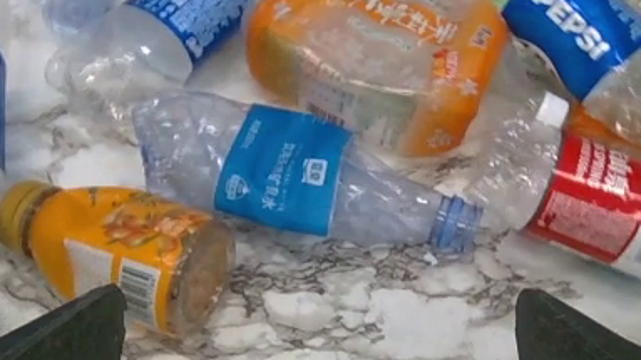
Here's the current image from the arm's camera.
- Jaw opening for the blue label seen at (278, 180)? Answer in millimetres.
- around 60 mm
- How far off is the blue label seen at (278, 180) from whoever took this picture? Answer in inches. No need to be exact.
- around 14 in
